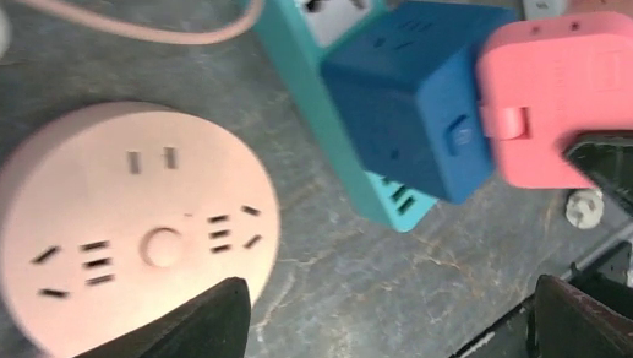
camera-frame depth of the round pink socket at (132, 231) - 19.7 centimeters.
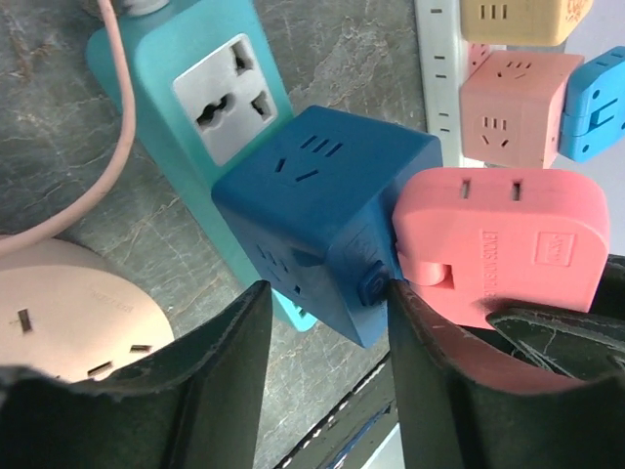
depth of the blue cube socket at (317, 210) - 12.5 centimeters.
